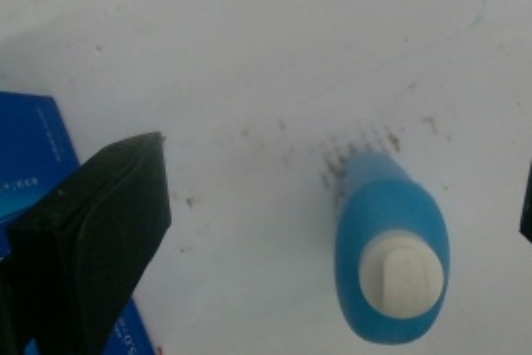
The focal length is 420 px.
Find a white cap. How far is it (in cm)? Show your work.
Location: (400, 266)
Endpoints: (402, 231), (402, 316)
Apparent size = 316 - 231 = 85 px
Actual size ~ 3.3 cm
Depth = focal length * actual size / apparent size = 420 * 3.3 / 85 = 16.3 cm
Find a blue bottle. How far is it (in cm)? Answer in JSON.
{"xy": [392, 235], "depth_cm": 16.8}
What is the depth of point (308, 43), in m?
0.36
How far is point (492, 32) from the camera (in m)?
0.34
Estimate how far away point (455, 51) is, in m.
0.35
